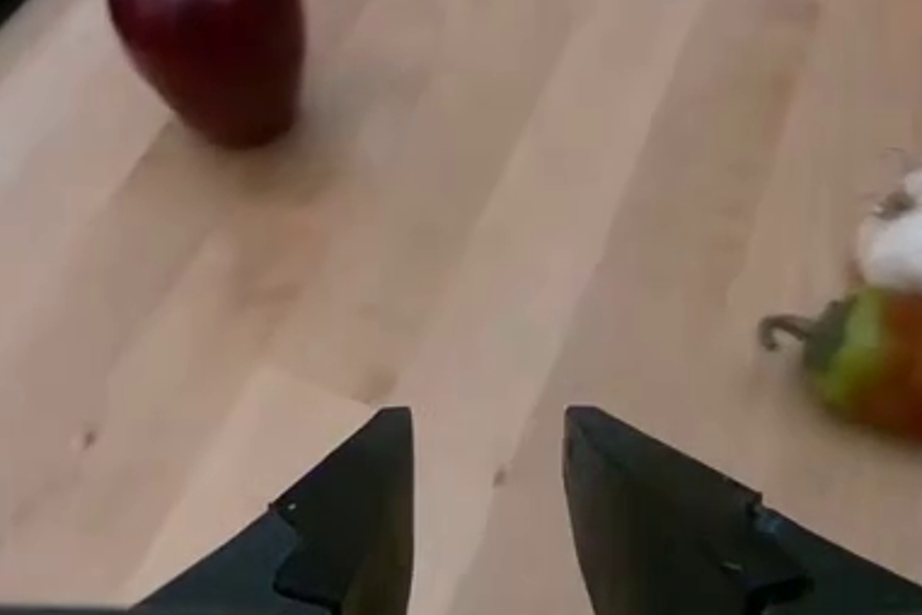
Q1. If every pixel's y were replaced by height minus y, which side would the red apple land on, left or right?
A1. left

Q2. As the wrist camera sees it, which direction, left or right, takes the gripper away from contact with the red apple?
A2. right

